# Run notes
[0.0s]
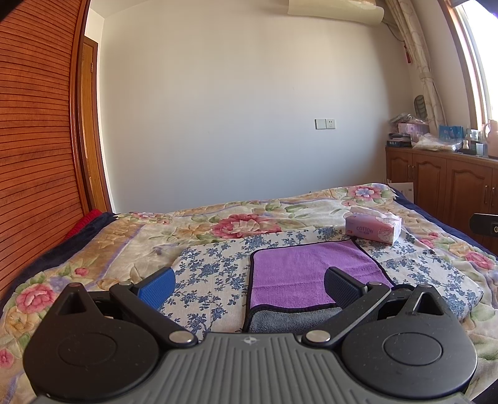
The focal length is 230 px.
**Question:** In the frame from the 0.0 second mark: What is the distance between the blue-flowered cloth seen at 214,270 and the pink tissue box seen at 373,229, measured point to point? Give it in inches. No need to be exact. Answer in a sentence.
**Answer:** The direct distance between the blue-flowered cloth seen at 214,270 and the pink tissue box seen at 373,229 works out to 18 in.

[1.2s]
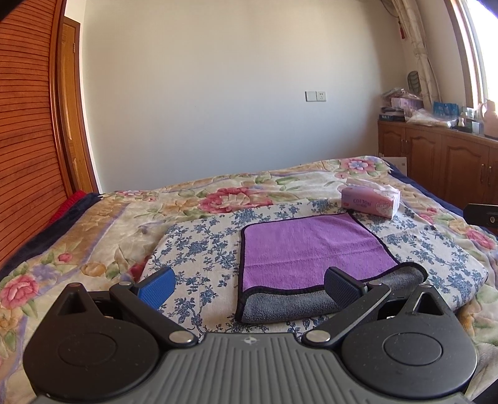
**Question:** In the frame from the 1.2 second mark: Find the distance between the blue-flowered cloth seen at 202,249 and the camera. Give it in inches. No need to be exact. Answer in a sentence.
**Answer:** The distance between the camera and the blue-flowered cloth seen at 202,249 comes out to 20 in.

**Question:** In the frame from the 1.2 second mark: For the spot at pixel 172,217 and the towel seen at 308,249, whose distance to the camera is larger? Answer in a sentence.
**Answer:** Ranking the spot at pixel 172,217 and the towel seen at 308,249 by depth, the farther comes out as the spot at pixel 172,217.

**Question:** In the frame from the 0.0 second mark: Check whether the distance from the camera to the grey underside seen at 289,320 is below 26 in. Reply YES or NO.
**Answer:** YES

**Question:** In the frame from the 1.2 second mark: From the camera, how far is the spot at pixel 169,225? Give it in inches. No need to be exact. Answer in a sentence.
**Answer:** The spot at pixel 169,225 has a depth from the camera of 27 in.

